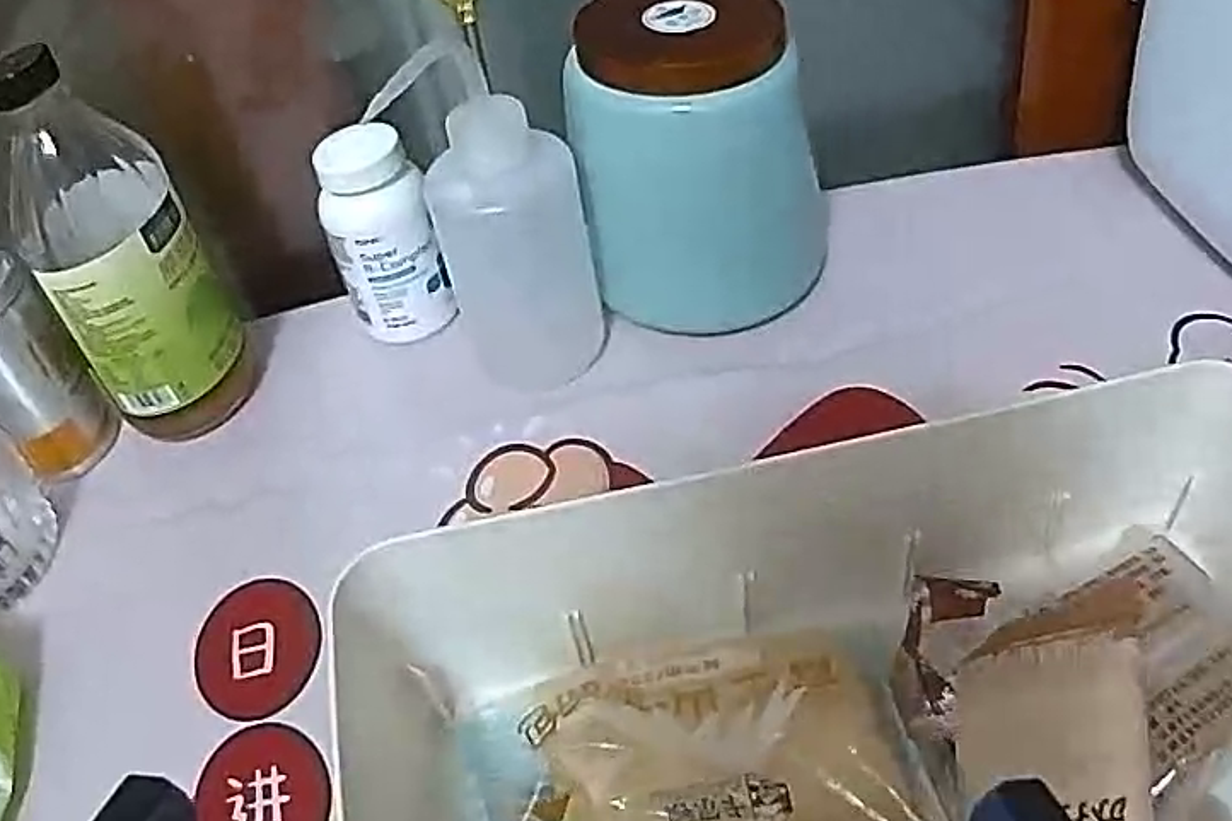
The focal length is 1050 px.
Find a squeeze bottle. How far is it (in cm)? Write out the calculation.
Location: (512, 241)
Opposite edges: (444, 264), (585, 217)
Span in pixels = √((585 − 444)² + (264 − 217)²) = 149 px
Physical span ≈ 5.9 cm
Depth = focal length × physical span / span in pixels = 1050 × 5.9 / 149 = 41.6 cm
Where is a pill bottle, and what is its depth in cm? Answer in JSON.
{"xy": [384, 232], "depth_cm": 43.6}
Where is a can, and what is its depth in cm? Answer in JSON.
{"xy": [17, 361], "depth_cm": 42.2}
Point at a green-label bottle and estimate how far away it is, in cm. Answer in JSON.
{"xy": [120, 241], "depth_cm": 39.2}
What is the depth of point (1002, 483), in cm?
32.9
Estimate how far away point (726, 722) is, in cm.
31.0
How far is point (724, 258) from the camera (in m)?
0.427
